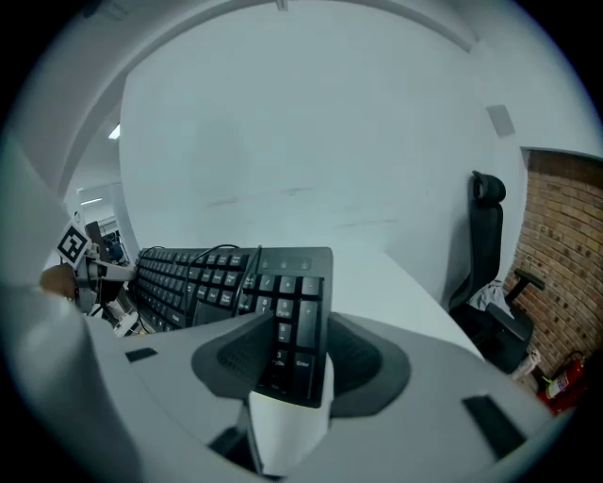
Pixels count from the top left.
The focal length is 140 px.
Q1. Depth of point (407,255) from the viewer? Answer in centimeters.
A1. 58.3 centimeters.

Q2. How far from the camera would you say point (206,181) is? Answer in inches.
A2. 18.9 inches.

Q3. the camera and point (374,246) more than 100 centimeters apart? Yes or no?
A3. No.

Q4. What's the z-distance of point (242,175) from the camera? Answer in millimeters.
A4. 481 millimeters.

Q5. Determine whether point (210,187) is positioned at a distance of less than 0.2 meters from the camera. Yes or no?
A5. No.

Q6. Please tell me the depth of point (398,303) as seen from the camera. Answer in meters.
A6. 0.319 meters.

